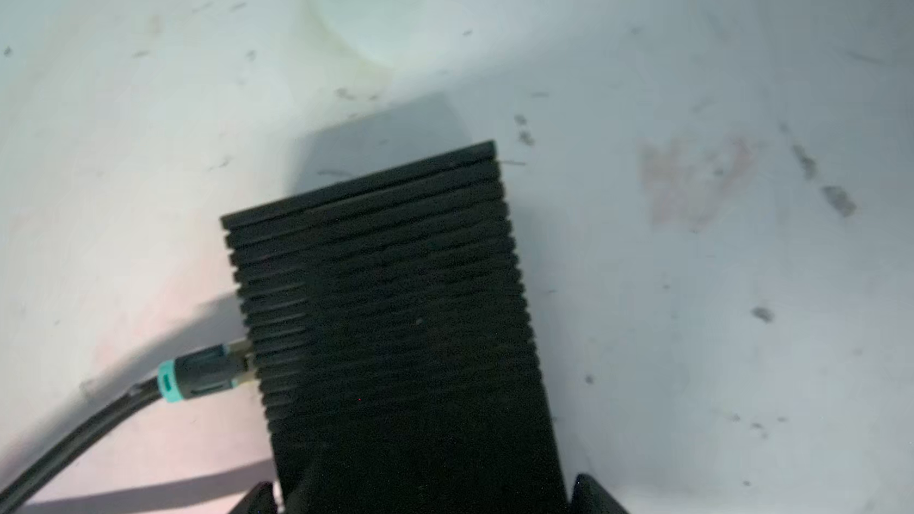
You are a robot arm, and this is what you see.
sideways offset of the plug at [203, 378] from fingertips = 5.7 centimetres to the left.
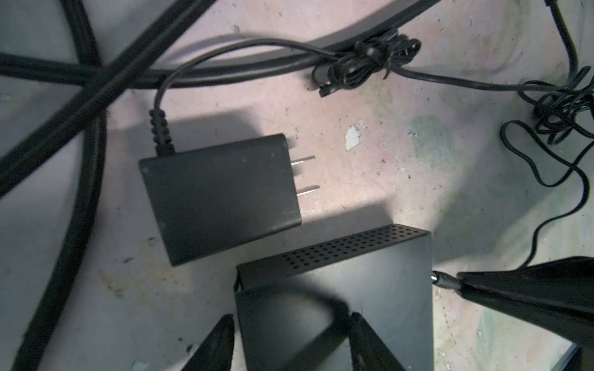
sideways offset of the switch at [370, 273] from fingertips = 3.8 centimetres to the right.
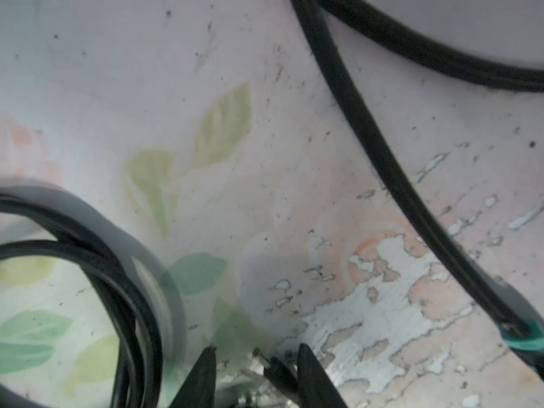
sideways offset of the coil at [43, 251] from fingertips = 7.4 centimetres to the left.
